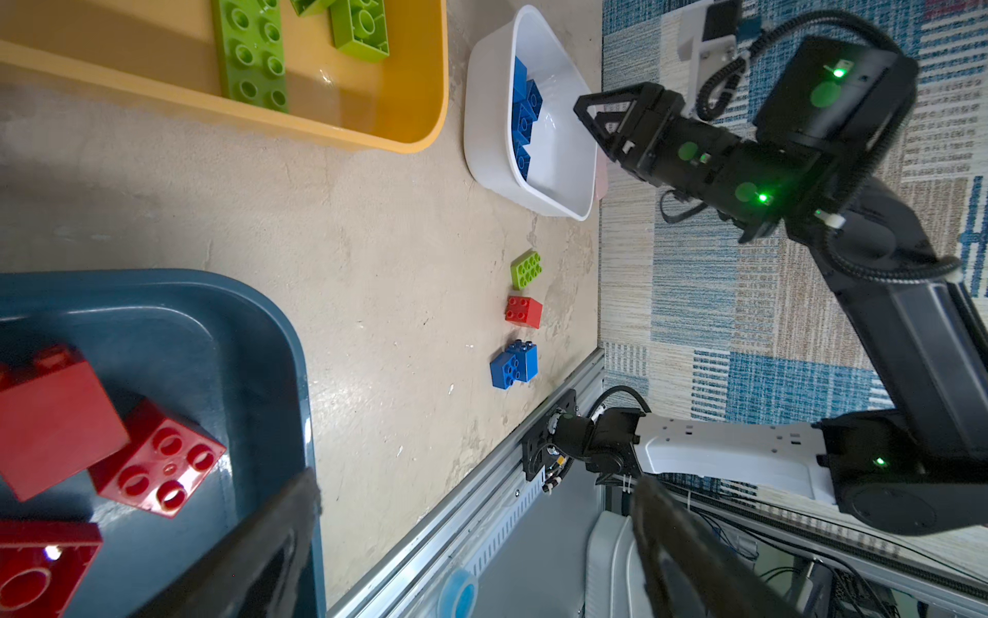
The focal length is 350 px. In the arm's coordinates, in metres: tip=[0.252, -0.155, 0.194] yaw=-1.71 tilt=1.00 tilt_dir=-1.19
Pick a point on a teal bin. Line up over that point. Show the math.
Teal bin: at (214, 342)
Going straight down, the gripper lands at: (260, 398)
Gap right in the image ≈ -0.011 m
Gap up in the image ≈ 0.026 m
Image right, in the arm's axes = (cos(yaw), sin(yaw)) = (cos(-1.71), sin(-1.71)) = (-0.139, -0.990)
Image up, in the arm's axes = (-sin(yaw), cos(yaw)) = (0.990, -0.139)
Move = gap right · image right + gap up · image up = -0.011 · (-0.139, -0.990) + 0.026 · (0.990, -0.139) = (0.027, 0.007) m
New position = tip + move = (0.252, -0.155) + (0.027, 0.007) = (0.279, -0.148) m
Distance to move = √(0.027² + 0.007²) = 0.028 m
Lined up to begin with (within 0.02 m)? 0.028 ≥ 0.02, so no
